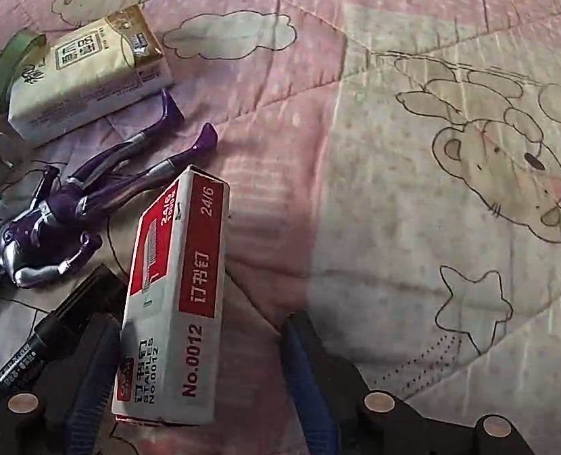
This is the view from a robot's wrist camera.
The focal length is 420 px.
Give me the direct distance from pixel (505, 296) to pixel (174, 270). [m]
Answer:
It comes to 0.107 meters.
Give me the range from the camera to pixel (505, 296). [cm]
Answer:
Close to 12.5 centimeters.
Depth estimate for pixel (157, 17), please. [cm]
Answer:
Looks like 20.8 centimeters.
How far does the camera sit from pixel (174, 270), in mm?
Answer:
It's about 101 millimeters away.
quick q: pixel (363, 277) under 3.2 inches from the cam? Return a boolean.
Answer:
False
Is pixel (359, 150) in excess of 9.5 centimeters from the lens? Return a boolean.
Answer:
True
